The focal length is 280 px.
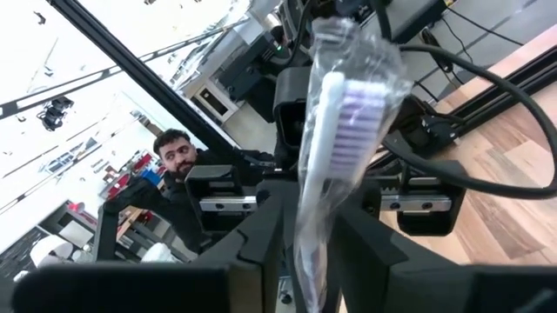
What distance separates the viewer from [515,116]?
1.728ft

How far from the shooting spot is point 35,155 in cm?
415.1

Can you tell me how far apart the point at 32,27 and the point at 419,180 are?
4.174 metres

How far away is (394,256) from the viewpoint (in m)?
0.061

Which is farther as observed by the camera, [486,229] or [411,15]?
[411,15]

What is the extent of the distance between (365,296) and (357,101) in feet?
0.162

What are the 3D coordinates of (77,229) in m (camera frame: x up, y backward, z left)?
(-0.701, -2.745, 1.968)

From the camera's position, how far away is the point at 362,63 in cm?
7.1

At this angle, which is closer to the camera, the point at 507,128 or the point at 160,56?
the point at 507,128

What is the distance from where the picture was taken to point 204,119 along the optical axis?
0.663 metres

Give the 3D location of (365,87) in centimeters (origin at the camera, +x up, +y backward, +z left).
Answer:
(1.7, -6.9, -2.1)

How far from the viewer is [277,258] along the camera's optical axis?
0.279ft

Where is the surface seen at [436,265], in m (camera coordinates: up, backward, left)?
(-0.022, -0.057, -0.032)

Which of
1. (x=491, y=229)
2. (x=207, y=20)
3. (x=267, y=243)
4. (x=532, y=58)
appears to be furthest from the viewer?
(x=207, y=20)

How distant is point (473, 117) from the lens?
58.1 cm

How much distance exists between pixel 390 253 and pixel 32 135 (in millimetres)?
5566

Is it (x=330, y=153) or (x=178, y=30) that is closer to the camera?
(x=330, y=153)

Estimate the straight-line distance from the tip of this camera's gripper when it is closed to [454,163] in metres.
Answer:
0.124

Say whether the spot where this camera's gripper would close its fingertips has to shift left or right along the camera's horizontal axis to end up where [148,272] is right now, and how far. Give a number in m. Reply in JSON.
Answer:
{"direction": "left", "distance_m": 0.027}

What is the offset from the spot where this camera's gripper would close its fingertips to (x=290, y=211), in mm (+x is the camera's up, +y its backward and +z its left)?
(-14, -59, 4)

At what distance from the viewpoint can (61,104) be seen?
4261 mm

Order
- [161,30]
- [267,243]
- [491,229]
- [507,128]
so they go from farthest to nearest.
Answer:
[161,30], [507,128], [491,229], [267,243]

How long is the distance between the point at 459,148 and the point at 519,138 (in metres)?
0.099

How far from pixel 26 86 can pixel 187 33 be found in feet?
7.603

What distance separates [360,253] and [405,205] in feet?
0.413

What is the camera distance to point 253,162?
0.694 m

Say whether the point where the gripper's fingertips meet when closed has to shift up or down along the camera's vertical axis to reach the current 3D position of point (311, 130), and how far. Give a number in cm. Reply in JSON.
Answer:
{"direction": "up", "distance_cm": 2.6}
